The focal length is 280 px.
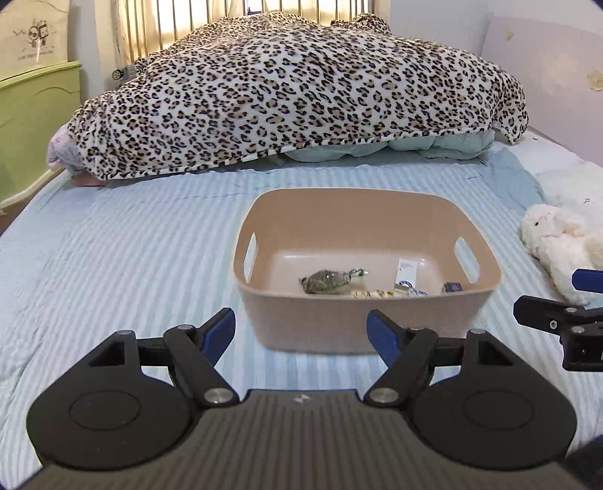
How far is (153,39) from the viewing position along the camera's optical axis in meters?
1.263

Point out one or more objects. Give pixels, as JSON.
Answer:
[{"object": "bin", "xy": [366, 332]}, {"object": "plush toy", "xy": [562, 245]}]

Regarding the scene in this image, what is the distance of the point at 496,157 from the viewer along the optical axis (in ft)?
2.217

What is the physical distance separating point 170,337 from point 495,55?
63.10 inches

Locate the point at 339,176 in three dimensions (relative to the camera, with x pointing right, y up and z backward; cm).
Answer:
(8.6, 16.3, -64.6)

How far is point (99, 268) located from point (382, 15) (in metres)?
1.494

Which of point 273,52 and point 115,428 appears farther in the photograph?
point 273,52

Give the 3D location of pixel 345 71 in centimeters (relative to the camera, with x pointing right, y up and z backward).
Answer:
(10.0, 40.7, -56.0)

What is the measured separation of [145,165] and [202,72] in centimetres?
28.5

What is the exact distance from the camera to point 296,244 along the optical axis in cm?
42.9

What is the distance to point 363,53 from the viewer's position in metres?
0.569

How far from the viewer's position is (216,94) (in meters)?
0.578

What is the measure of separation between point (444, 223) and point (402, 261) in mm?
86

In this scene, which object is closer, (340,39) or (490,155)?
(340,39)

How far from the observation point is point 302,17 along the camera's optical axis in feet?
4.426

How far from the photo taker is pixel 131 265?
40.9 cm

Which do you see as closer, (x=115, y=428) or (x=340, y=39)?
(x=115, y=428)

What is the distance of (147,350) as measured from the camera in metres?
0.082
